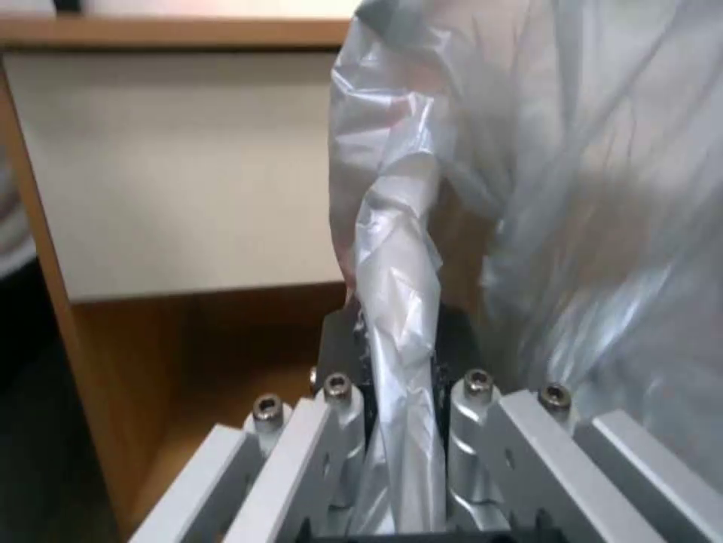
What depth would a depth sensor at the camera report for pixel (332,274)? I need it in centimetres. 34.6 cm
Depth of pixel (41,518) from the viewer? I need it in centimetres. 44.1 cm
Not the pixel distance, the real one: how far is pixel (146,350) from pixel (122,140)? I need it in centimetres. 24.6 cm
